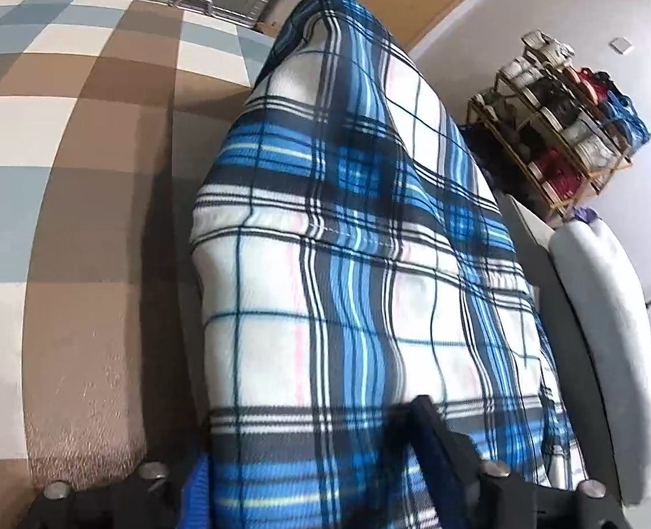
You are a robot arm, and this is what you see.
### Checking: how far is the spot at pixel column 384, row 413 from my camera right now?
Approximately 10.0 cm.

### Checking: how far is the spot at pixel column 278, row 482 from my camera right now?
Approximately 7.6 cm.

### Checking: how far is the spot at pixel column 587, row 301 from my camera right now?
Approximately 29.0 cm.

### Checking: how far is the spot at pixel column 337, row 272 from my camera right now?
Approximately 11.6 cm.

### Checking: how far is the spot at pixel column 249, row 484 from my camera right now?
Approximately 7.3 cm.

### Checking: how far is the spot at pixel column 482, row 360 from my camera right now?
Approximately 14.5 cm.

